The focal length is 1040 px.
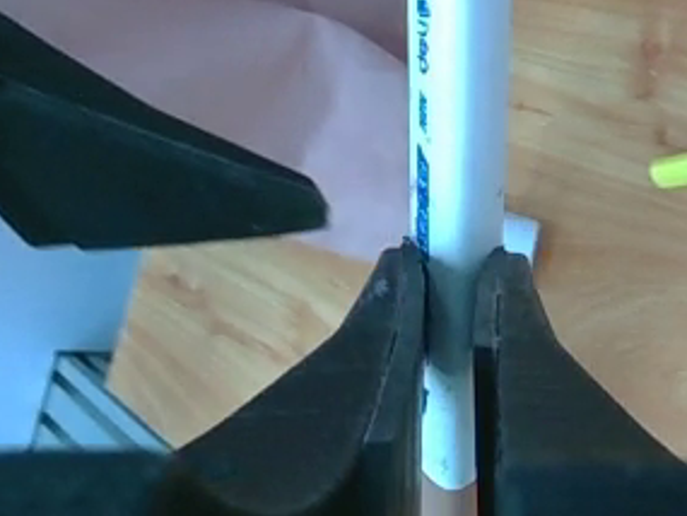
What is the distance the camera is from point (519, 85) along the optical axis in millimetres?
459

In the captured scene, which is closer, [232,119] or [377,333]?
[377,333]

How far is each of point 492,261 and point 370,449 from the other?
5.8 centimetres

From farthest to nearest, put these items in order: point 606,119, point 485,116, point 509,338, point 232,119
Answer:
point 232,119 > point 606,119 > point 485,116 > point 509,338

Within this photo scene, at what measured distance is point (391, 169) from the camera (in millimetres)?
463

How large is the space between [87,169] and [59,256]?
0.494m

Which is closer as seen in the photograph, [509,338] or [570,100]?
[509,338]

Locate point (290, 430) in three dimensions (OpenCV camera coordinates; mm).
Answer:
(-4, 14, 87)

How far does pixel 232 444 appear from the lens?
8.5 centimetres

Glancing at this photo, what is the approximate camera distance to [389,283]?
0.428ft

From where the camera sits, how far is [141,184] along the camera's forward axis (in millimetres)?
232

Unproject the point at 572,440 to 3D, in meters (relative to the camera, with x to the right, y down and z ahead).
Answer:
(0.018, 0.014, 0.082)

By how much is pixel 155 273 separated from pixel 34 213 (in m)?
0.423

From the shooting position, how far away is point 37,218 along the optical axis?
0.813 ft

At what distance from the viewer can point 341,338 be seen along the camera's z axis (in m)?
0.111

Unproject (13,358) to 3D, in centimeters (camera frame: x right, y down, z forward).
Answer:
(-20.9, 6.2, 71.9)

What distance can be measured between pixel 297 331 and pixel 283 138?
128 millimetres

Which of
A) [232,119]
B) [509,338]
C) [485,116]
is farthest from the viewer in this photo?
[232,119]

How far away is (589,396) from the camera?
0.092m

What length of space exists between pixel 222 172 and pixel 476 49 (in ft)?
0.358

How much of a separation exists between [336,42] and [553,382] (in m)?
0.389

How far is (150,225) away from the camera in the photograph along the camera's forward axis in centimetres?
24.5

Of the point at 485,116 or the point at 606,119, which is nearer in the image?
the point at 485,116
